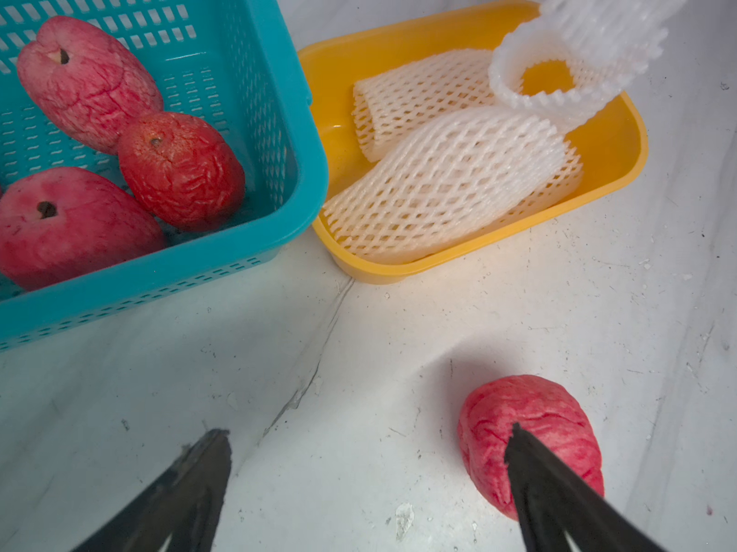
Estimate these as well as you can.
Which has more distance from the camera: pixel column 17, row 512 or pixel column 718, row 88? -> pixel column 718, row 88
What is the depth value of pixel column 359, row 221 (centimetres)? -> 19.4 cm
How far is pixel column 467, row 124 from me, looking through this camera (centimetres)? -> 16.5 cm
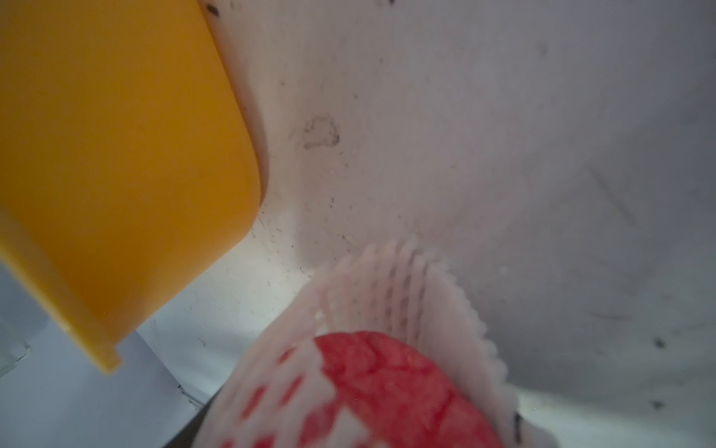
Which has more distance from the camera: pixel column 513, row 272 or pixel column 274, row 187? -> pixel column 274, row 187
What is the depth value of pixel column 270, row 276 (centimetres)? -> 13.6 cm
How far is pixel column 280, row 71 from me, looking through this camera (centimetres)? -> 7.4 cm
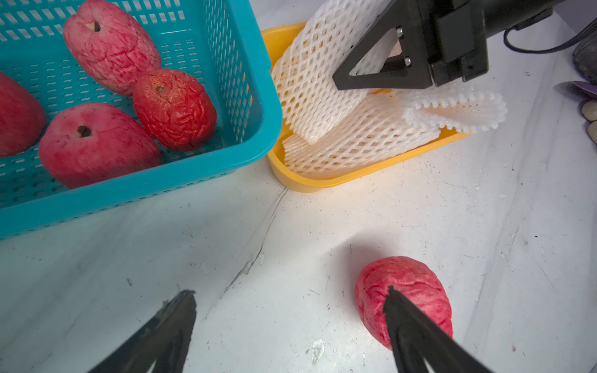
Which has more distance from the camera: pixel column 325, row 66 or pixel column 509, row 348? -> pixel column 509, row 348
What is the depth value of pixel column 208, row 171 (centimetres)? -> 12.3 cm
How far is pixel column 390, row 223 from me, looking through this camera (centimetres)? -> 24.1 cm
